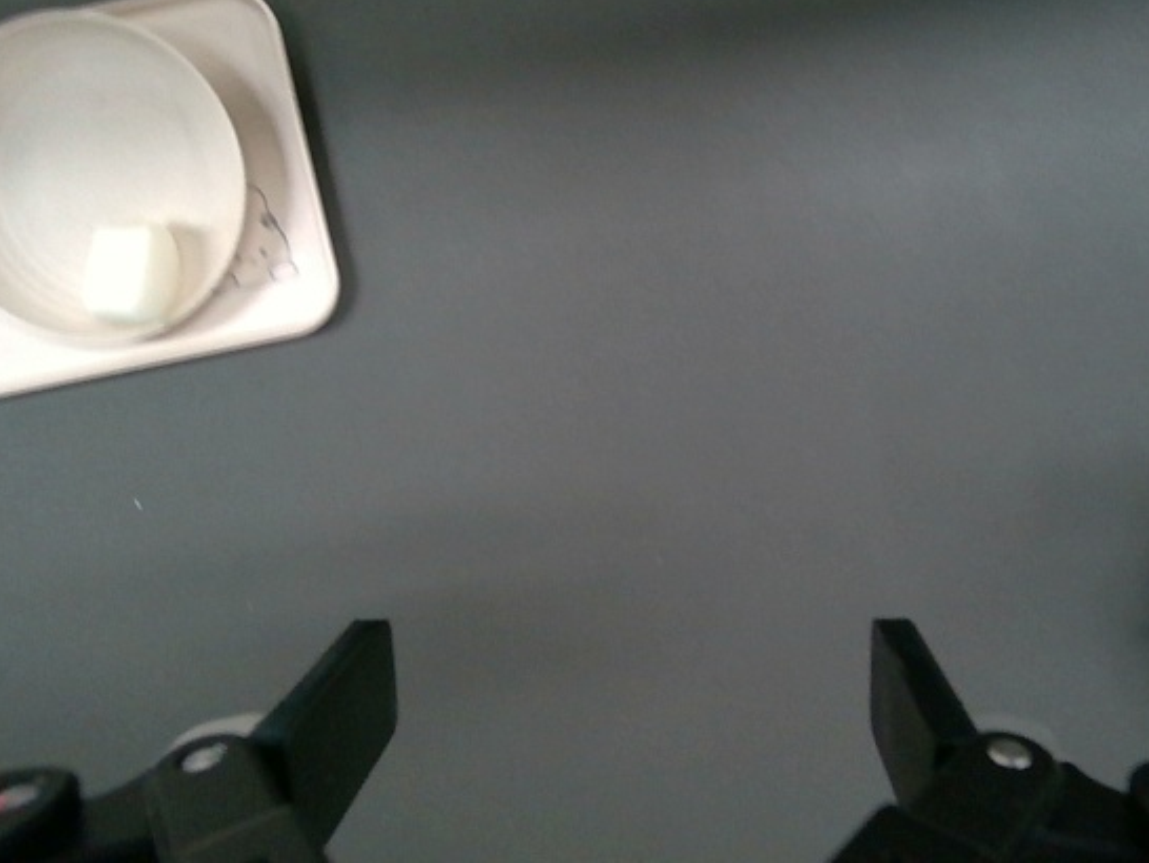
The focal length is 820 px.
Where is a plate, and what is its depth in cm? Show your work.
Pixel: (110, 131)
Opposite edges: (118, 22), (118, 342)
Apparent size = 342 - 22 = 320 px
Physical size ≈ 20.4 cm
Distance from the camera = focal length · physical size / apparent size = 820 · 20.4 / 320 = 52.3 cm
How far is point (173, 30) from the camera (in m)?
0.511
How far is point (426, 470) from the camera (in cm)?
54.1
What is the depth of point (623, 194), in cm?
51.9
